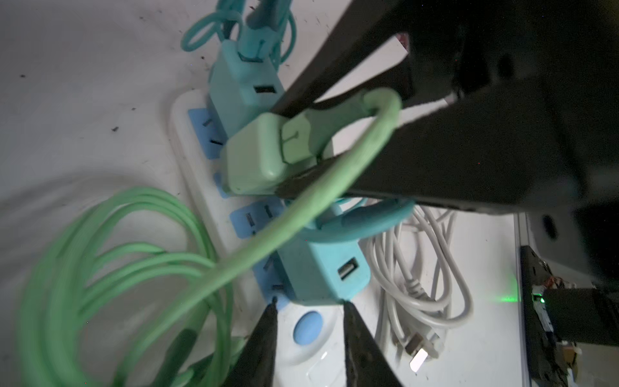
Verify: TCP axis passes within 40 millimeters of the mint green plug seen at (x=255, y=157). Yes or no?
No.

What is the lateral distance, with direction, from the gripper tips to the white power strip seen at (x=187, y=157) in mm? A rough figure will do. Just the number. Use signs: + is right.
-74

State the up/down offset of the white power strip seen at (x=187, y=157) from the gripper's pointing line in the end effector's frame. [mm] A rough figure will do. Just the number. Positive means down.
-44

What's the along-axis gap between the gripper tips and the mint green plug seen at (x=255, y=157) in mm? A rough figure will do. Just the number.
25

